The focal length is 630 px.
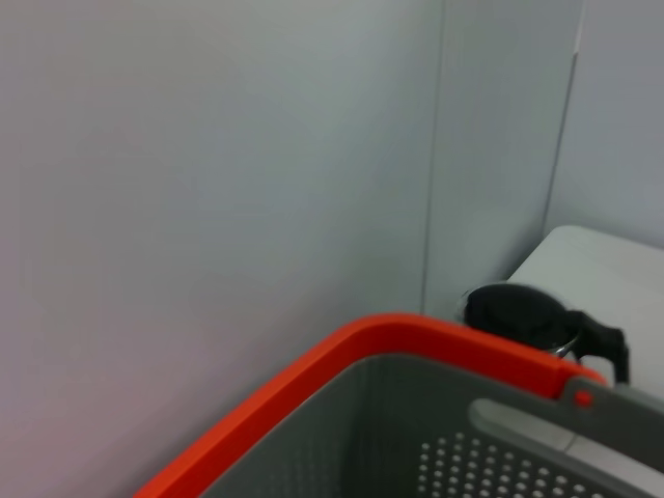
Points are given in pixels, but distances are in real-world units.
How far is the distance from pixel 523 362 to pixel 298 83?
0.188m

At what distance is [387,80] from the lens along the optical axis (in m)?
0.385

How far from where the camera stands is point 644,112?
28.35 inches

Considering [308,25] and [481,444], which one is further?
[481,444]

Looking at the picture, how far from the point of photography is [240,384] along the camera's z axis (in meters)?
0.355

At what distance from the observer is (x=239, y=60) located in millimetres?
280

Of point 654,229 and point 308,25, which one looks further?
point 654,229

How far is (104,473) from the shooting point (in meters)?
0.291

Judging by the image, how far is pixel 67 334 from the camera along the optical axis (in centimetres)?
25.1

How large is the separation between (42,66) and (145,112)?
4.6 cm

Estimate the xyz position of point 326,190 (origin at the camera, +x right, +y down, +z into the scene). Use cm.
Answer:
(0.1, -3.6, 36.5)

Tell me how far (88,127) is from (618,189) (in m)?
0.704

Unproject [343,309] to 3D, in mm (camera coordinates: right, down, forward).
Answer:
(13, 38, 427)

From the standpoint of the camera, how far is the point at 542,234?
0.827 meters

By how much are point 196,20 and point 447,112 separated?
0.848 feet

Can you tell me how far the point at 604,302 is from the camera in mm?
674

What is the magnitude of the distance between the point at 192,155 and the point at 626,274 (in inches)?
23.45

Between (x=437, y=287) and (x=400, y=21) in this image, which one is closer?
(x=400, y=21)

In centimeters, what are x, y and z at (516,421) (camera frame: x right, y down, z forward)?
(11.5, 10.2, 38.4)

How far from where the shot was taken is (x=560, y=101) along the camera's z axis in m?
0.731

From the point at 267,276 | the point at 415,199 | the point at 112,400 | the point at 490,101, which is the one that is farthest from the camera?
the point at 490,101

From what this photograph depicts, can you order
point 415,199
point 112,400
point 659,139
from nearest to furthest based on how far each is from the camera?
1. point 112,400
2. point 415,199
3. point 659,139

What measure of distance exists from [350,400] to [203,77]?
205 mm
